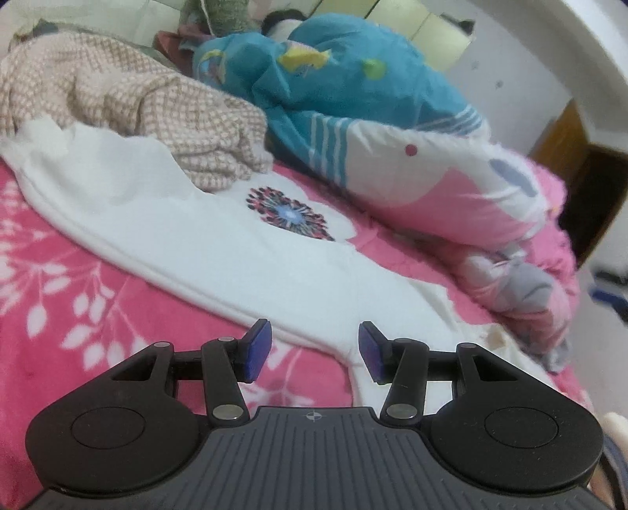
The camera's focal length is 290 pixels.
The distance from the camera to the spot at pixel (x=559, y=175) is 175 cm.
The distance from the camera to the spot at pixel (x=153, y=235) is 21 cm.
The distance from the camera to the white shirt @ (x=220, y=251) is 24 cm.
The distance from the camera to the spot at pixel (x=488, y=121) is 191 cm.
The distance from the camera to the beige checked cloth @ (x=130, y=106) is 23 cm.
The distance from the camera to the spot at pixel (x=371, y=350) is 11 cm.
